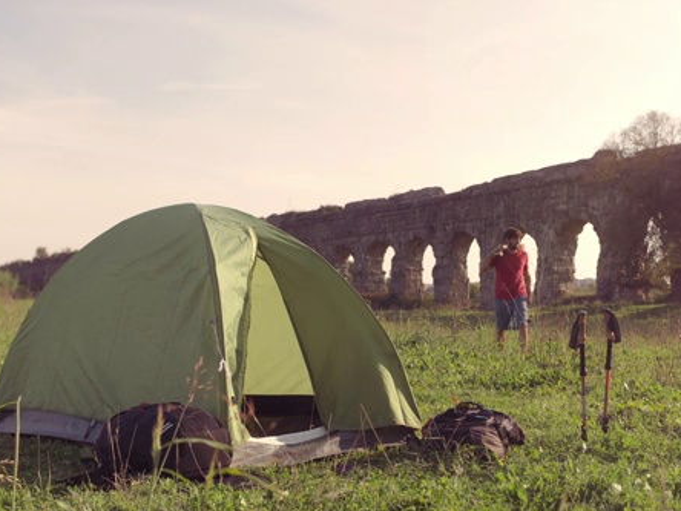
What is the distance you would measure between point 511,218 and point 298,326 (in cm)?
1845

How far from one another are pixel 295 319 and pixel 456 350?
3.96 meters

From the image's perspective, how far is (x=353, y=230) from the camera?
30.2 m

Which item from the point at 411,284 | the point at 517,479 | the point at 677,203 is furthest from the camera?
the point at 411,284

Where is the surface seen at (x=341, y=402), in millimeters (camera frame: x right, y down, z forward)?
(7, 1015, 5723)

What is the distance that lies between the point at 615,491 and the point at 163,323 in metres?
3.08

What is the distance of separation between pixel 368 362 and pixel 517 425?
113 centimetres

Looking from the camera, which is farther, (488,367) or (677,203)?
(677,203)

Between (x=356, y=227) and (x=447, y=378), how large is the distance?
71.9 ft

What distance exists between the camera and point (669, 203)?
18.8m

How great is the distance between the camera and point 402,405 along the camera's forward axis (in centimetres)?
568

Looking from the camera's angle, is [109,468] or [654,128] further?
[654,128]

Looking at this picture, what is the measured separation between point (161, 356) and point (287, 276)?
111cm

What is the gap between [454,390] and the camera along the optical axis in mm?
7738

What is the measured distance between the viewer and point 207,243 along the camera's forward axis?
18.3 feet

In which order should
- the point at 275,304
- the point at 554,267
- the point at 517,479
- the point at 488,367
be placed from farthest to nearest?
the point at 554,267 > the point at 488,367 > the point at 275,304 > the point at 517,479

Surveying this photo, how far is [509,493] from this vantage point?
13.2 ft

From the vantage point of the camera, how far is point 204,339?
5.25m

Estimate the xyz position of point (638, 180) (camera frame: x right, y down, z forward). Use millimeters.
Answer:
(7138, -1799, 19372)

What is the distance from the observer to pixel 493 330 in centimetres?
1183

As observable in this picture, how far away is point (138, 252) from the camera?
6031 millimetres

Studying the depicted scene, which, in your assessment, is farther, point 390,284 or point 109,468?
point 390,284

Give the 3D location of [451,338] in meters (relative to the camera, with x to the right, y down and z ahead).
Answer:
(1.42, 1.06, 10.48)
